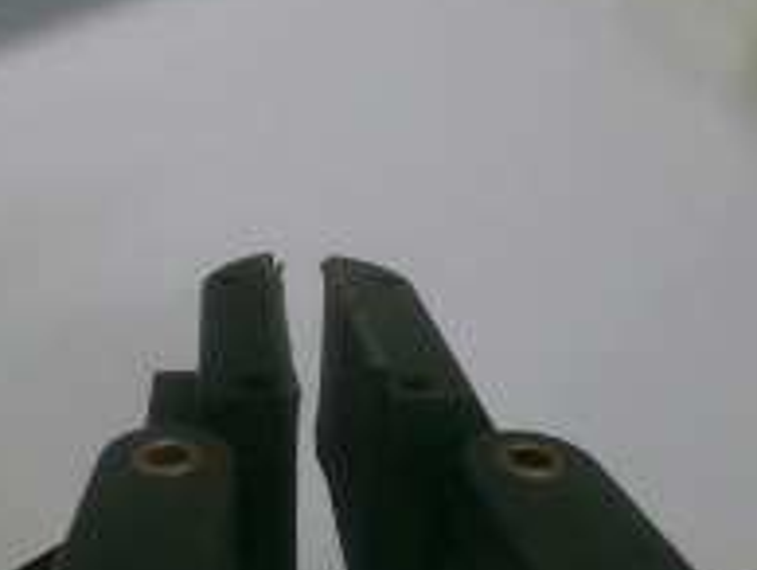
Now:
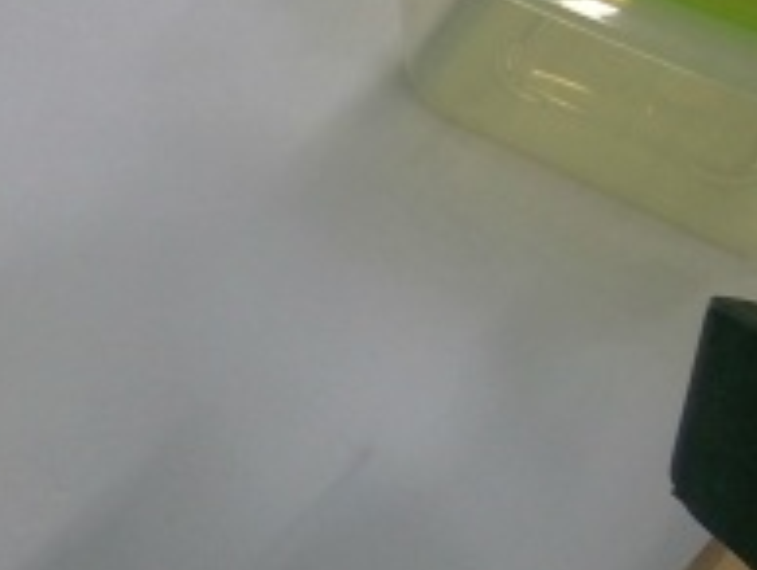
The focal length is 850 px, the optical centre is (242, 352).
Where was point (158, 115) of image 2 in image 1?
[183, 298]
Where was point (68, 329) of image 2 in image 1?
hidden
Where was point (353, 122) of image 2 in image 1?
hidden
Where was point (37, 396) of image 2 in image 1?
out of view
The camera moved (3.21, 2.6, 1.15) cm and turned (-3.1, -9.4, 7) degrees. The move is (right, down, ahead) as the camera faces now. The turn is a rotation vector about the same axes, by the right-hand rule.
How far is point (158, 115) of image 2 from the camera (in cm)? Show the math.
Same point in image 1: (183, 298)
Lens distortion: small
Corrected for the turn = (183, 298) rotated by (3.1, 9.4, -7) degrees = (313, 251)
Shift in x = 313 - 158 = 155 px
Pixels from centre = 313 - 242 = 71 px
Depth = (focal length × move right - pixels from centre × move ahead) / shift = (850 × 3.21 - 71 × 1.15) / 155 = (2728.5 - 81.65) / 155 = 2646.85 / 155 = 17.1 cm
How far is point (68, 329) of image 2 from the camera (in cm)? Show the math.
Same point in image 1: hidden, so can't triangulate
Depth by eye ≈ 14.6 cm
